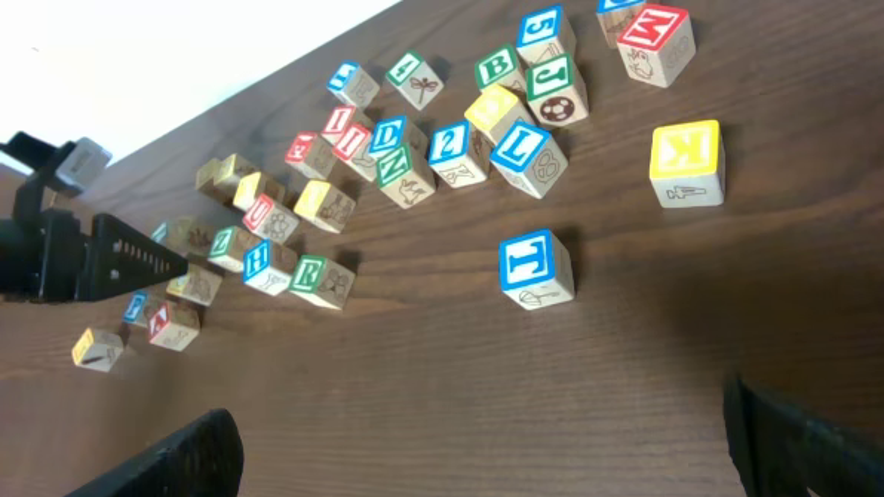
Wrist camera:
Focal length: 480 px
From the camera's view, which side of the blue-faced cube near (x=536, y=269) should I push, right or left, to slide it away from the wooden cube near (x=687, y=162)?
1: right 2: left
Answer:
1
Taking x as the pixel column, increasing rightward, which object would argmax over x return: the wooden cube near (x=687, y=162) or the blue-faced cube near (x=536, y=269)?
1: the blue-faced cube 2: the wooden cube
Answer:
2
